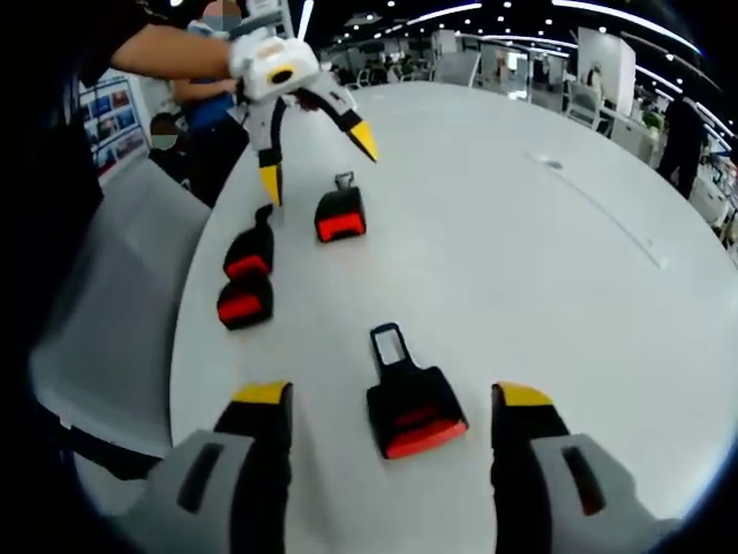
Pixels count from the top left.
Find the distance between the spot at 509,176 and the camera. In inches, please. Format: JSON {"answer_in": 11.8}
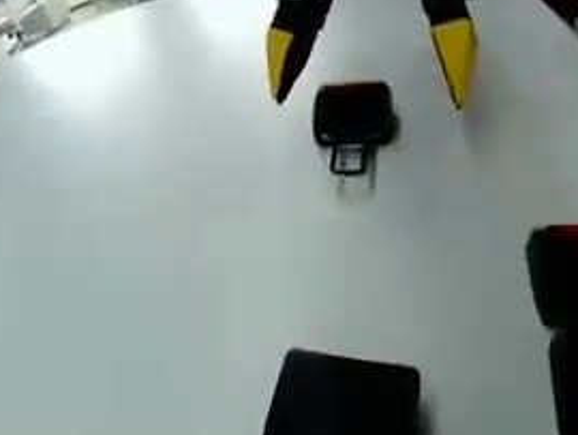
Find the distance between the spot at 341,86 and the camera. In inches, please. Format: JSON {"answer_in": 11.1}
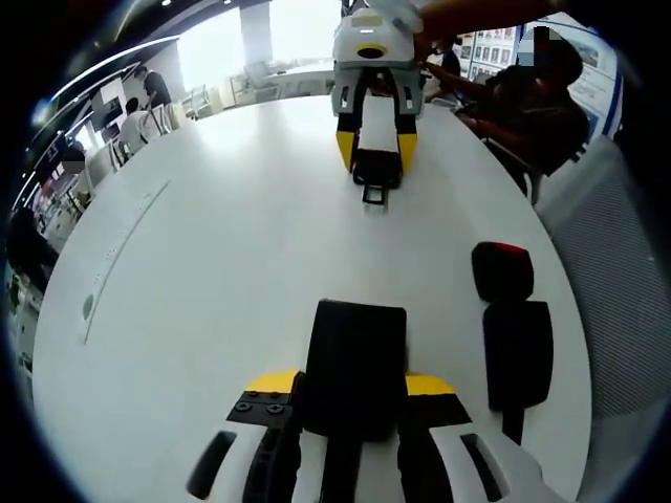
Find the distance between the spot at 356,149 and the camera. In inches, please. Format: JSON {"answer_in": 8.9}
